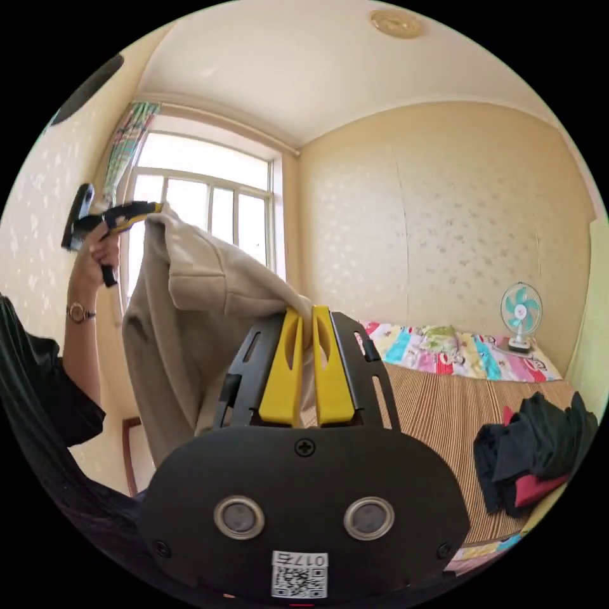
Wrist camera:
Q1. Length of the straight line joining point x=247, y=170 and point x=264, y=250 (centimeters)? Number only.
A1. 112

Q2. Compared with point x=353, y=217, is point x=336, y=299 farther from the camera?
A2. yes

Q3. Quick one: depth of point x=400, y=245 (centimeters)? Number only.
A3. 150

Q4. How distant is point x=416, y=401 from point x=353, y=217 (centimeters)? Number only.
A4. 183

Q5. So how far away from us is point x=247, y=170 in this picture (centimeters)? Number only.
A5. 180

Q6. Find the distance between point x=416, y=401 and the camera. [centimeters] Number only.
A6. 61

Q7. As seen in the photo, which lies farther from the camera: point x=411, y=303 or point x=264, y=250?
A7. point x=264, y=250

